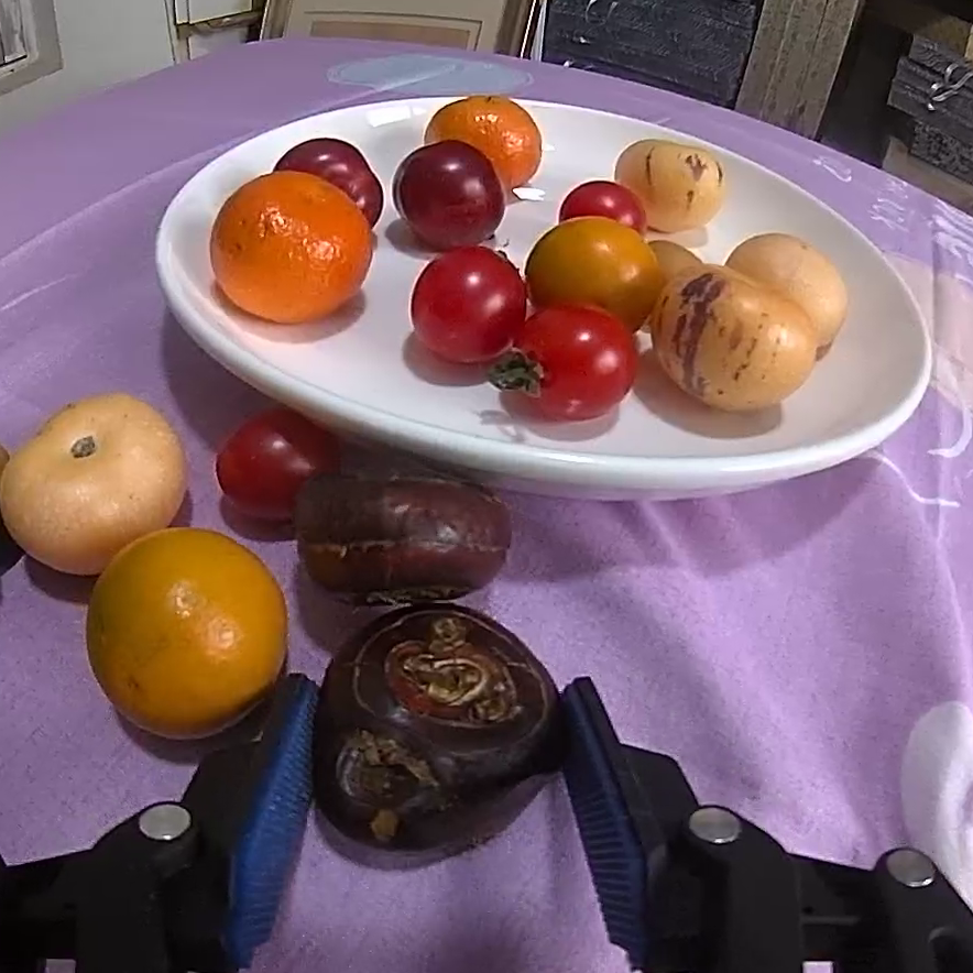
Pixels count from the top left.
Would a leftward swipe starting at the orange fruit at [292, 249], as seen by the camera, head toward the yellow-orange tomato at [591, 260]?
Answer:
no
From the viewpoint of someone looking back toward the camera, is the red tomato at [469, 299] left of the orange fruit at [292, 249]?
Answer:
yes
